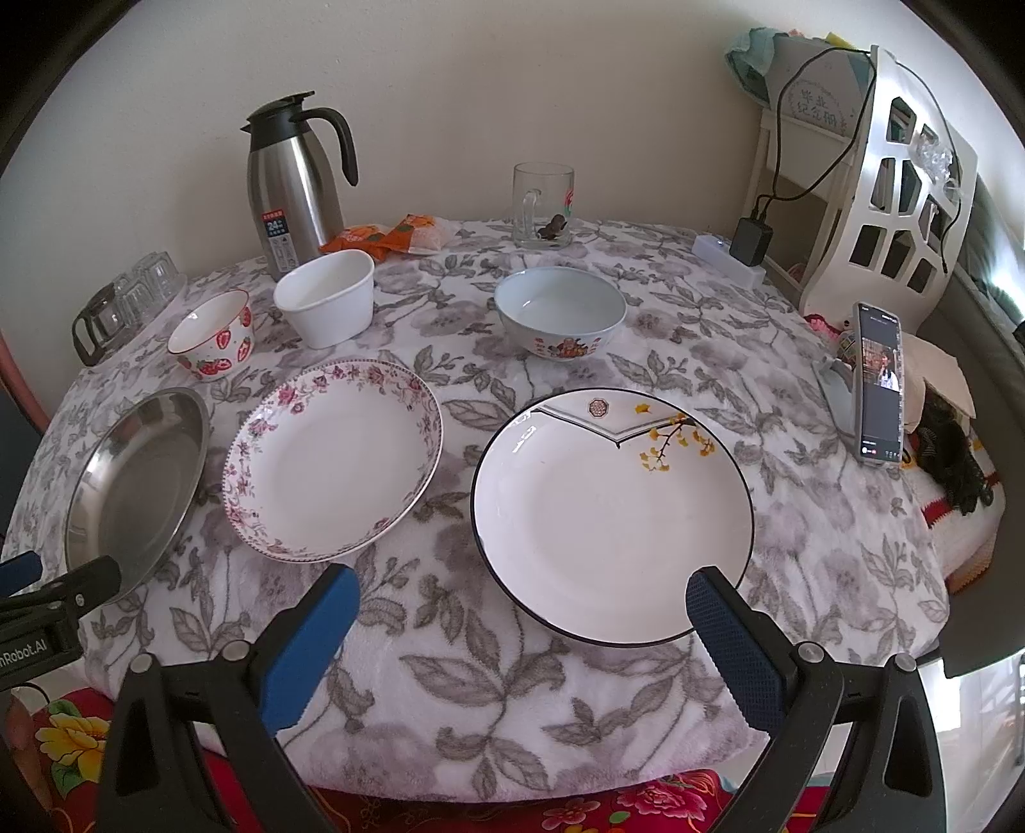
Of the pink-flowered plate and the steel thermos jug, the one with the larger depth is the steel thermos jug.
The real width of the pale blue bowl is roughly 11 centimeters.
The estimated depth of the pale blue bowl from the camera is 35 centimeters.
